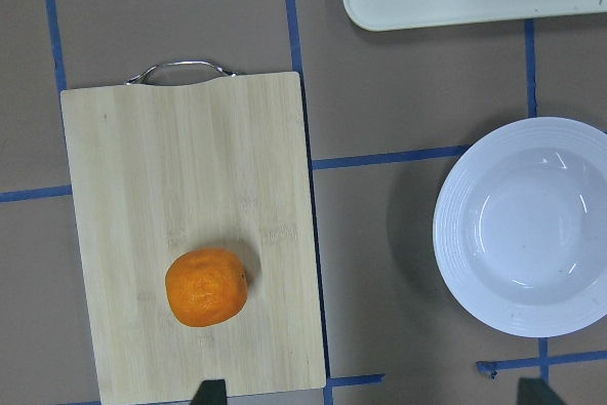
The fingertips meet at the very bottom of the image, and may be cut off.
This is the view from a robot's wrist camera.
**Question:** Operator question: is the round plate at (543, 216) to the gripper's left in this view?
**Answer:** no

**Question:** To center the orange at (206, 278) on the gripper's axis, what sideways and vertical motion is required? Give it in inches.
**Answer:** left 5.0 inches / down 0.9 inches

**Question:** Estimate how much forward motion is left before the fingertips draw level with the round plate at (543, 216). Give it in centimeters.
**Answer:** roughly 35.0 centimeters

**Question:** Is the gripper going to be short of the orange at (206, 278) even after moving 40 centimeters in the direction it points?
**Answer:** no

